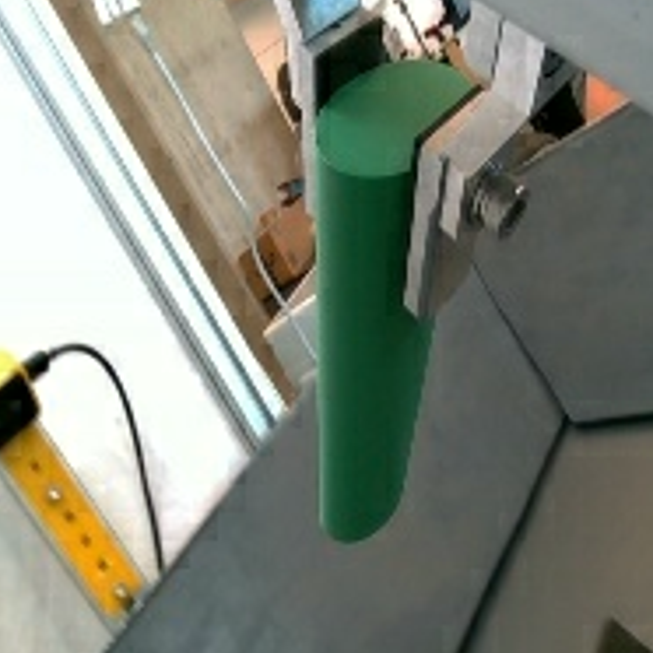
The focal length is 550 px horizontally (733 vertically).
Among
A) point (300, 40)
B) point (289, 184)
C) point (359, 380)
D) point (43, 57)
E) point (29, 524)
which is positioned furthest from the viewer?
point (289, 184)

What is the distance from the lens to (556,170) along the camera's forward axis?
0.53 m

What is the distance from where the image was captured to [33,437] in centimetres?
44.0

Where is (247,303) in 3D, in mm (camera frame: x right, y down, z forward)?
(-427, -91, 3026)

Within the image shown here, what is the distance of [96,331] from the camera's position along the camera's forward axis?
0.51 metres

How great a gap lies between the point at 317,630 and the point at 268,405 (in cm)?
20.3

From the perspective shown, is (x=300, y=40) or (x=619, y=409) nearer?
(x=300, y=40)

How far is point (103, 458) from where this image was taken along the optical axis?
0.50 metres

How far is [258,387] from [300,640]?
21.5cm

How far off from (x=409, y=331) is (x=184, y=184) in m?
3.02

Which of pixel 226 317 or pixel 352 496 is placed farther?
pixel 226 317

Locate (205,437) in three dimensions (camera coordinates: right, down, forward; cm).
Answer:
(-11.9, 8.2, 54.5)

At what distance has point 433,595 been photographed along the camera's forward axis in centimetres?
40.4

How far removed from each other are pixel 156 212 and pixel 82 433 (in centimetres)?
16.6

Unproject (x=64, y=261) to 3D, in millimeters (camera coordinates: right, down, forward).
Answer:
(-235, -44, 503)

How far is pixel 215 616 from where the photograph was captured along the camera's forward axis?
40.1 cm

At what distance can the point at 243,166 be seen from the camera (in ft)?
10.56

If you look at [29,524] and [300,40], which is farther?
[29,524]

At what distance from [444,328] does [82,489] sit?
351 mm

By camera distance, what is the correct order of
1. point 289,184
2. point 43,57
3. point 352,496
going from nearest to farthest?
point 352,496 < point 43,57 < point 289,184

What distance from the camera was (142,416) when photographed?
1.709ft

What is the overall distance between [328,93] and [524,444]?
40.6cm

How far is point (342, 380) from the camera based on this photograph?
0.16 m
